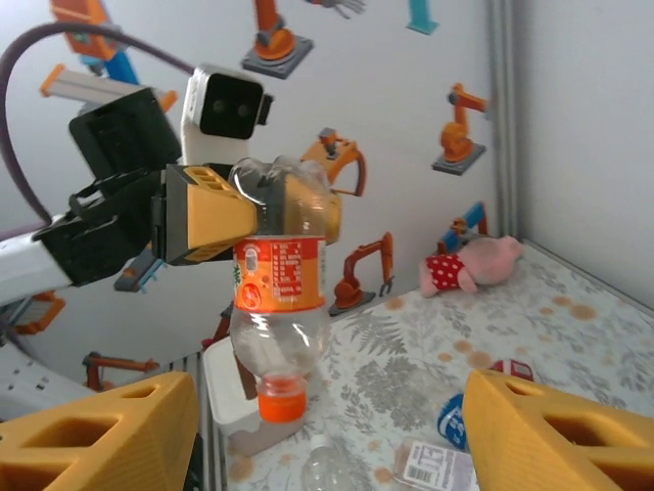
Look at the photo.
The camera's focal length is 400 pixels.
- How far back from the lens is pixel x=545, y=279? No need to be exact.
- around 77 centimeters
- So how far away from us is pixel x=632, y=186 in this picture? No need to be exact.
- around 65 centimeters
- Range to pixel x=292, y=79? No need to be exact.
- around 68 centimeters
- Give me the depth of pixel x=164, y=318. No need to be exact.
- around 80 centimeters
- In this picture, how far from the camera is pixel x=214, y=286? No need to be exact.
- around 80 centimeters
